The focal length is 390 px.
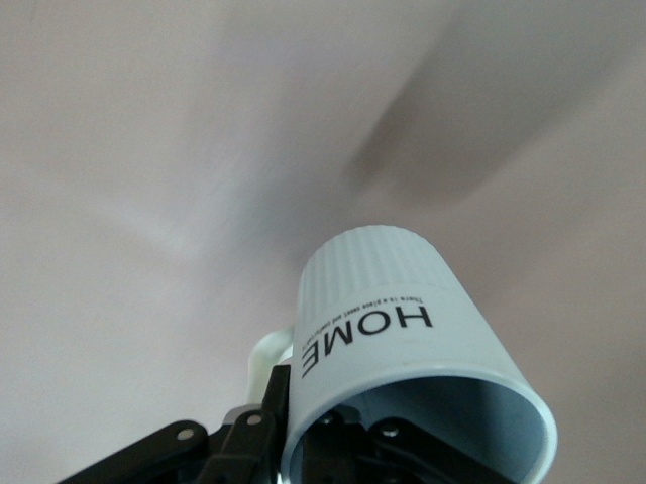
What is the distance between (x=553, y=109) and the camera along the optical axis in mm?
217

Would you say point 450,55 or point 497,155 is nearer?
point 450,55

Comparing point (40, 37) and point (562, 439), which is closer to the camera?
point (40, 37)

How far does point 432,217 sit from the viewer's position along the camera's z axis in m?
0.264

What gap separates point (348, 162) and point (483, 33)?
0.328 ft

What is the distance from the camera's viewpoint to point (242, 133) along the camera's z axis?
241mm

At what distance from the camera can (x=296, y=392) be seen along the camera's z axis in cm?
12.2

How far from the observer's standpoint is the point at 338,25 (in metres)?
0.203

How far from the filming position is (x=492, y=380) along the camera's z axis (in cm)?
10.6

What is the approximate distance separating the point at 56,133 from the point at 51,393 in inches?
12.16

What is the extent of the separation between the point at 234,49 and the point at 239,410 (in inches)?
7.27

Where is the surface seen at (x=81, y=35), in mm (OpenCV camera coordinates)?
(-137, -116, 216)

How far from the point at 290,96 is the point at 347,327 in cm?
15.3

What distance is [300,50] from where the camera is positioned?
0.211 meters

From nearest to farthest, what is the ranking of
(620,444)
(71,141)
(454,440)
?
(454,440) → (71,141) → (620,444)

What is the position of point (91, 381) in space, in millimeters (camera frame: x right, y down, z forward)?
(-241, 142, 398)

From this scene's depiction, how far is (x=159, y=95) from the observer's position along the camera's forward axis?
9.12 inches
